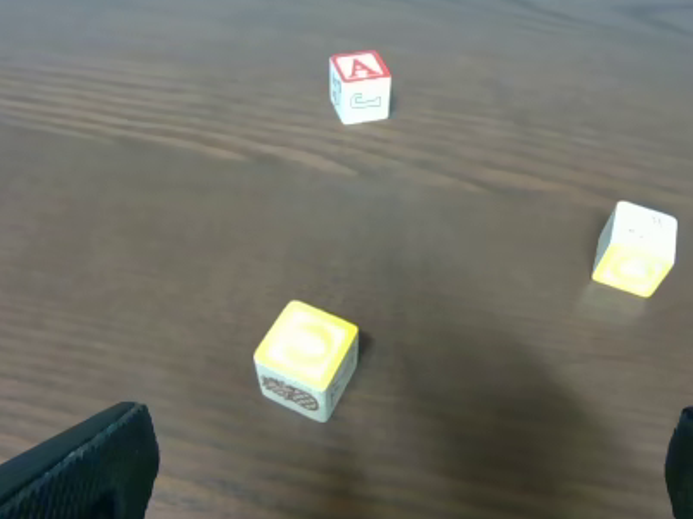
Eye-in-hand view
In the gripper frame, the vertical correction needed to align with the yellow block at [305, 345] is 55 millimetres down.
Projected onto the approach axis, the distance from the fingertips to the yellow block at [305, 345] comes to 97 millimetres.
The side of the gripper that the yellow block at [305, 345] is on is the left.
